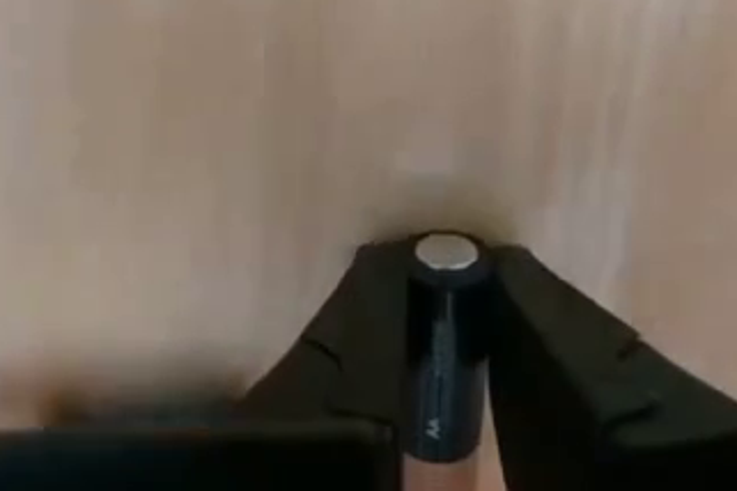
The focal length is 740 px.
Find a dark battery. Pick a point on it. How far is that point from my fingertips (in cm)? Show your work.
Where the fingertips would meet: at (449, 273), depth ≈ 10.9 cm
Dark battery: at (448, 326), depth ≈ 9.5 cm
Ahead = object depth - fingertip depth = 9.5 - 10.9 = -1.4 cm
Right of the fingertips ≈ -0.1 cm
Down from the fingertips ≈ 0.5 cm
Distance = √(ahead² + right² + down²) = √((-1.4)² + (-0.1)² + 0.5²) = 1.5 cm
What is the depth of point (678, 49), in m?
0.105
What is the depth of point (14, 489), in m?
0.035
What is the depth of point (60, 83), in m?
0.106
